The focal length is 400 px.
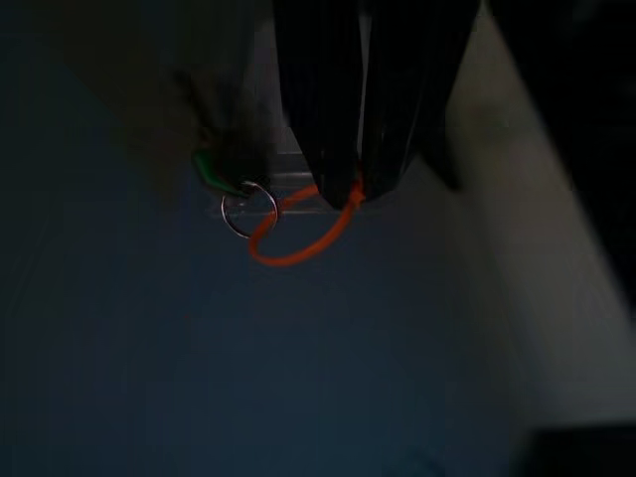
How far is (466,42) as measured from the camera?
0.06m

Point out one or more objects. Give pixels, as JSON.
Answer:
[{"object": "metal ring", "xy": [248, 212]}, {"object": "green tag", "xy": [210, 169]}]

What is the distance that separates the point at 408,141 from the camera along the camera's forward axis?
2.80 inches

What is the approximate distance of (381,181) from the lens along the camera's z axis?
0.264 feet

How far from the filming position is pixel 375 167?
0.254 ft
